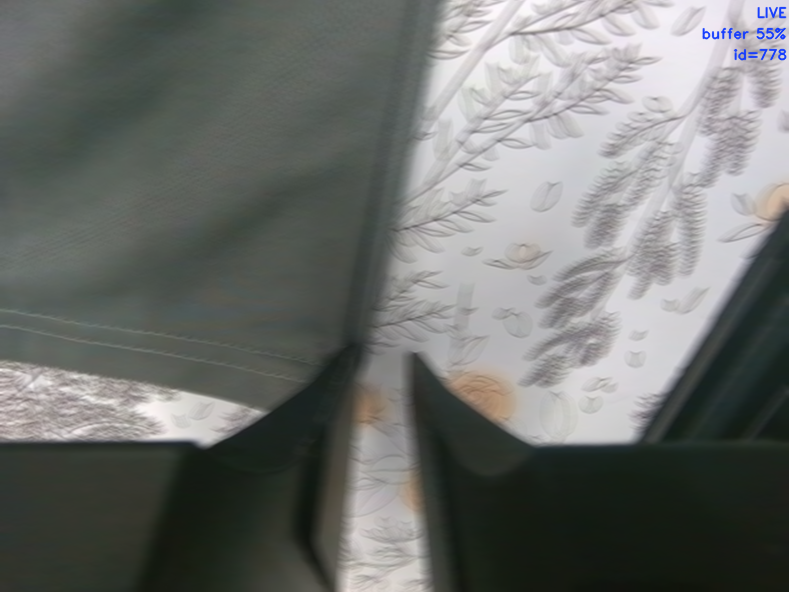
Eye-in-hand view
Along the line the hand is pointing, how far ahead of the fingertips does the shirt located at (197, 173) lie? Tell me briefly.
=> 2.1 cm from the fingertips.
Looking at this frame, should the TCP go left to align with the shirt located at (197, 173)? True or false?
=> True.
